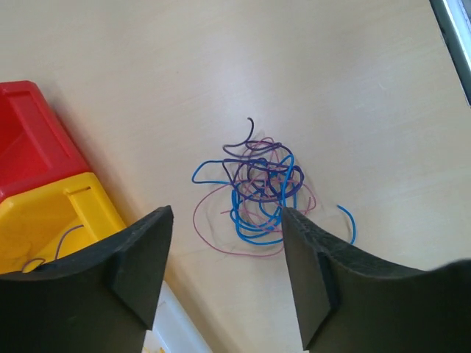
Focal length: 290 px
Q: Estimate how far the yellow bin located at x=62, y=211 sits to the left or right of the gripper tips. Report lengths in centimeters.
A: left 15.9 cm
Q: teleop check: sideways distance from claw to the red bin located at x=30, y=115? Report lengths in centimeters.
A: left 18.9 cm
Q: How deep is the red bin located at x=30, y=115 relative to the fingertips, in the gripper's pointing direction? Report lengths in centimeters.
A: approximately 13.6 cm
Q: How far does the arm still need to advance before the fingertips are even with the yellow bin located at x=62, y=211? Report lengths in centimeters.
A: approximately 6.6 cm
